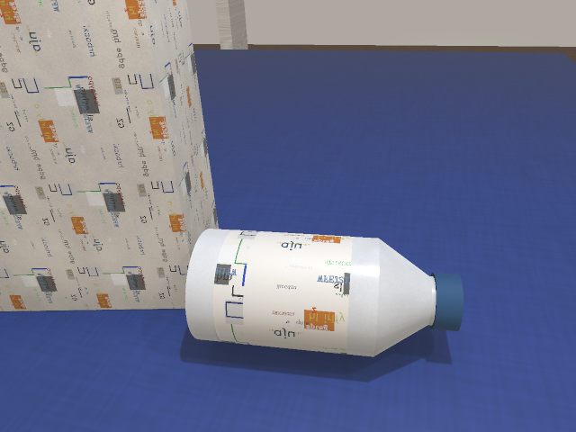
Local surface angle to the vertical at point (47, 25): 0 deg
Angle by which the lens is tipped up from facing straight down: 59 deg
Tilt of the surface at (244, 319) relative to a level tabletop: 81 deg
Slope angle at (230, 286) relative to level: 52 deg
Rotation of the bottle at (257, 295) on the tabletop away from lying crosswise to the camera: 10 deg
